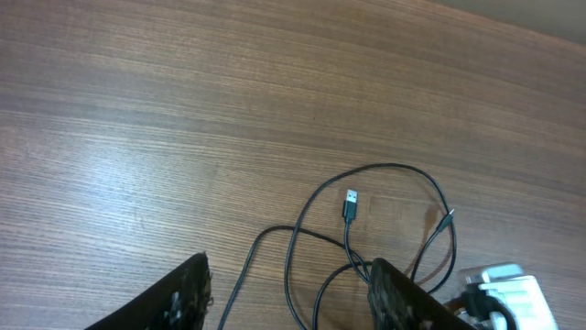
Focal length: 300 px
viewer distance to the spot at pixel (223,105) - 32 cm
viewer distance to the spot at pixel (85,298) - 26 cm
viewer distance to the spot at pixel (102,268) - 26 cm
viewer distance to the spot at pixel (474,255) - 33 cm
viewer distance to the spot at pixel (200,38) - 33 cm
viewer distance to the spot at pixel (528,17) - 42 cm
Distance (the spot at pixel (223,105), the spot at pixel (474,255)) - 32 cm
